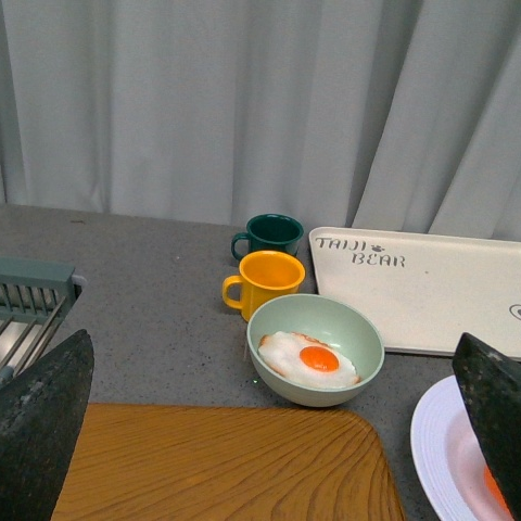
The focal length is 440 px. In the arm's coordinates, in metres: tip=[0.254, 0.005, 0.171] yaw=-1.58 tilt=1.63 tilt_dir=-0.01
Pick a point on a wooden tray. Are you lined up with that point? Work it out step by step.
Wooden tray: at (220, 468)
Going straight down, the gripper lands: below the picture
Error right in the picture ≈ -0.010 m
Error up in the picture ≈ 0.160 m
Picture right, in the arm's axes = (cos(yaw), sin(yaw)) = (cos(-1.58), sin(-1.58)) = (-0.009, -1.000)
Picture up, in the arm's axes = (-sin(yaw), cos(yaw)) = (1.000, -0.009)
Move = error right * picture right + error up * picture up = -0.010 * (-0.009, -1.000) + 0.160 * (1.000, -0.009) = (0.160, 0.009) m
Goal = tip + move = (0.254, 0.005) + (0.160, 0.009) = (0.414, 0.014) m
Length of the move = sqrt(0.160^2 + 0.009^2) = 0.160 m
Lined up (within 0.02 m)? 0.160 >= 0.02, so no
